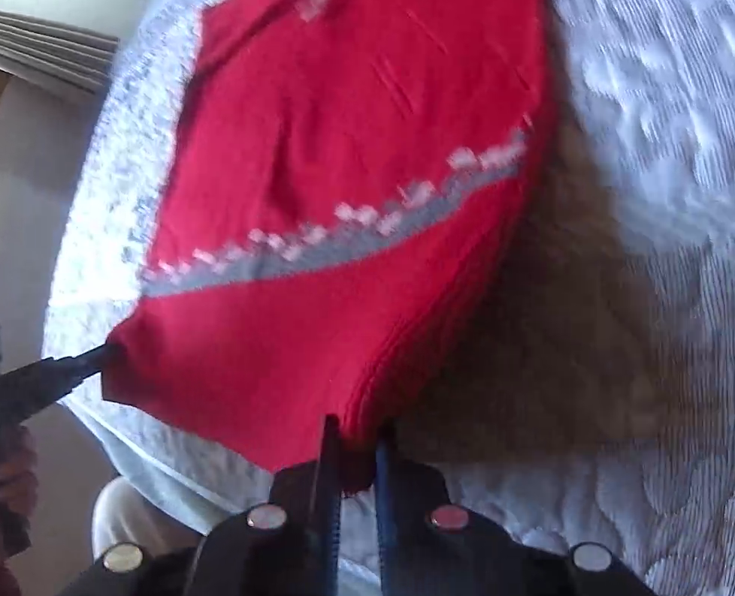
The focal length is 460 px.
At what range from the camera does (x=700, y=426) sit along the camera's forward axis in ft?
0.371

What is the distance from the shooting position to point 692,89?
0.123m

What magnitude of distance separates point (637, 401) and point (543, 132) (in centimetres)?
10.6

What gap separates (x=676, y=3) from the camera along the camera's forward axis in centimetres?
12.6

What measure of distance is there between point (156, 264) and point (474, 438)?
0.358 m

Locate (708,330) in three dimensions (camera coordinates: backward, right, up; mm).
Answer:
(-116, 107, -9)

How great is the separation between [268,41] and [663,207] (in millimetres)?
381

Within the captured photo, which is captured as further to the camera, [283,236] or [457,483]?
[283,236]

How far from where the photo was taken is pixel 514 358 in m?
0.161

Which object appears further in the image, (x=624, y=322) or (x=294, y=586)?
(x=624, y=322)

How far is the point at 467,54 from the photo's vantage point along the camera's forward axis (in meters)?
0.205

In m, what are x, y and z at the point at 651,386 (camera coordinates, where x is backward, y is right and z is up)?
(-0.126, 0.091, -0.027)

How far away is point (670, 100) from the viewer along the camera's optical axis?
12.9 centimetres

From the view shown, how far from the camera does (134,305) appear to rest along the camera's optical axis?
433 mm

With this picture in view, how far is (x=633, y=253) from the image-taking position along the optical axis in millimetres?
137

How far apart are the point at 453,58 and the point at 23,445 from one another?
42.1cm

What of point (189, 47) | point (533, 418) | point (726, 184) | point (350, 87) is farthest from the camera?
point (189, 47)

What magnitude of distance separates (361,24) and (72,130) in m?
1.419

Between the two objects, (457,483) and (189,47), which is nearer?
(457,483)

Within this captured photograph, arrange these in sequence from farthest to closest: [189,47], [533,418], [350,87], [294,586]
[189,47]
[350,87]
[533,418]
[294,586]

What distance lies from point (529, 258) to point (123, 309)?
448 millimetres

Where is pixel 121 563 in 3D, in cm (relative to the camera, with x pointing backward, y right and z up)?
(-5.7, -3.9, -4.2)

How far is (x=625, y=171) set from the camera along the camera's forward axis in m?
0.140
